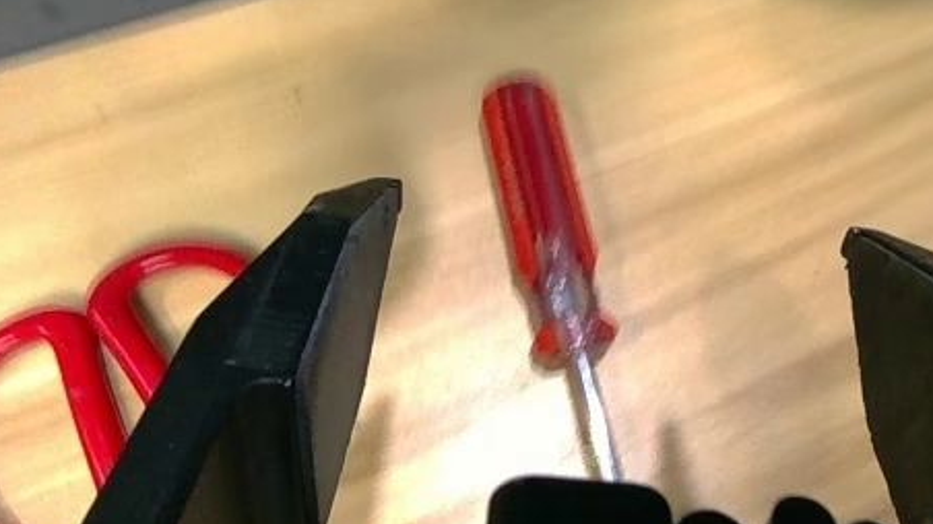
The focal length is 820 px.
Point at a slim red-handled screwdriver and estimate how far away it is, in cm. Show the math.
Position in the image: (552, 244)
Edges: (526, 286), (593, 272)
Apparent size = sqrt((593 - 526)**2 + (286 - 272)**2) = 68 px
True size ~ 1.9 cm
Distance from the camera = focal length * true size / apparent size = 820 * 1.9 / 68 = 22.9 cm
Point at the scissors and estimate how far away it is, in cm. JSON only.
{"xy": [112, 322], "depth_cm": 21.5}
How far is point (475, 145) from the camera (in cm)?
25.3
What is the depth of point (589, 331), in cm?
22.4
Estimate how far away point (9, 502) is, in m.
0.20
